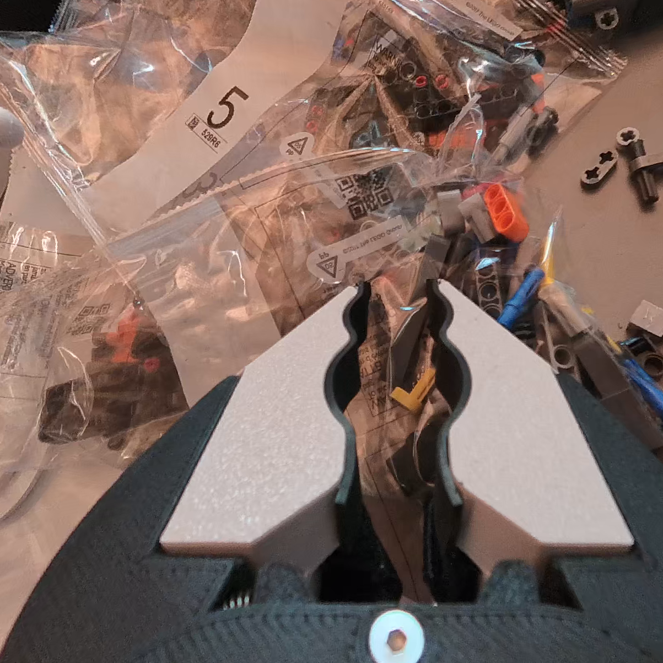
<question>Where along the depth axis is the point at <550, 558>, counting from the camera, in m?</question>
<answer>0.057m</answer>
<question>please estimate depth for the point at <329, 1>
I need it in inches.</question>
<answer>7.0in</answer>
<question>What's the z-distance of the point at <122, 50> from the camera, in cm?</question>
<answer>24.1cm</answer>
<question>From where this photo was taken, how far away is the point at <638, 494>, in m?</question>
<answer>0.062m</answer>
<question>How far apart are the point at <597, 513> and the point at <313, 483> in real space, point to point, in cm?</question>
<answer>4.4cm</answer>
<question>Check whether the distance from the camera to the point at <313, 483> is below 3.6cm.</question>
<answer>no</answer>
